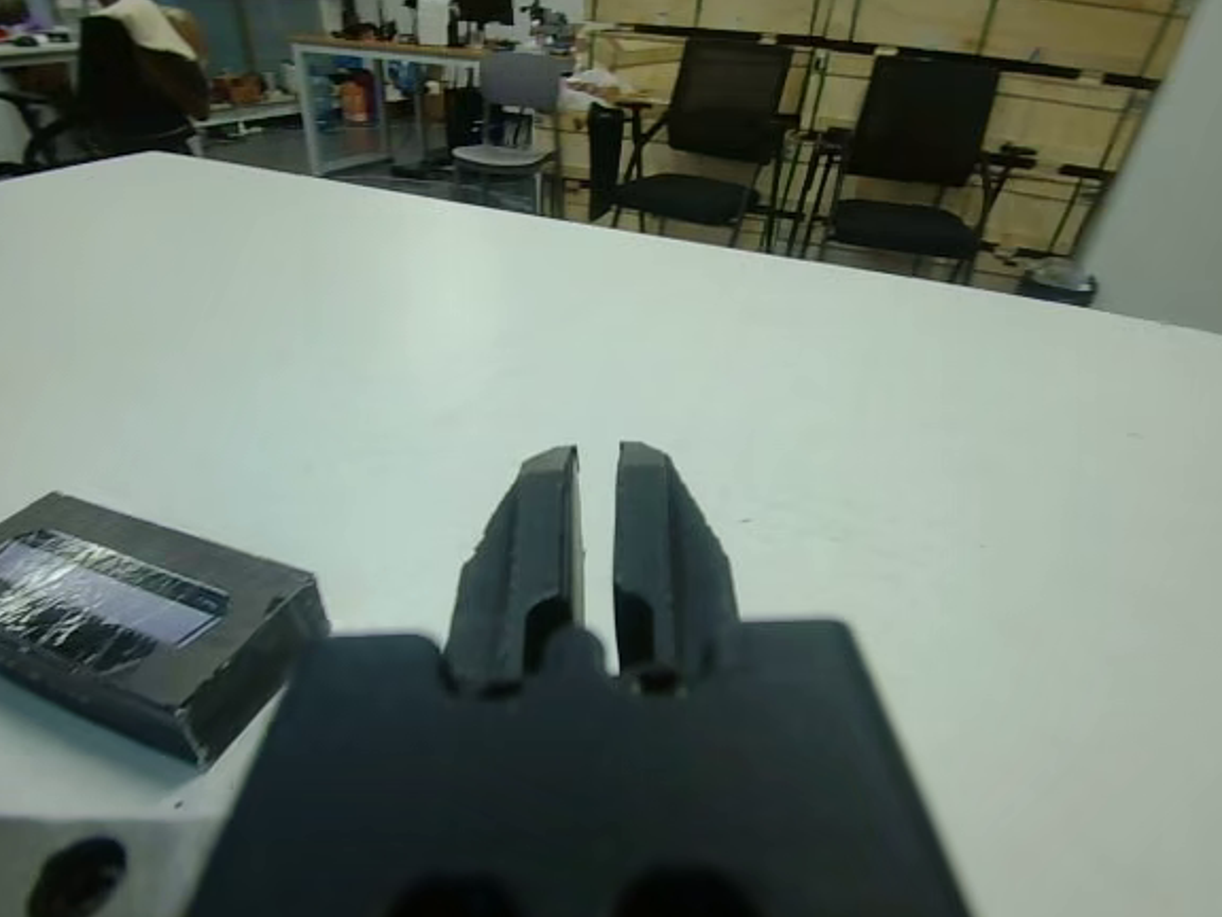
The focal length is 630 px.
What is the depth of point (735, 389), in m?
0.375
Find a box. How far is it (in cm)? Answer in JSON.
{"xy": [109, 652], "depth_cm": 17.5}
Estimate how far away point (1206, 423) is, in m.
0.379
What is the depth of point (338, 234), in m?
0.568
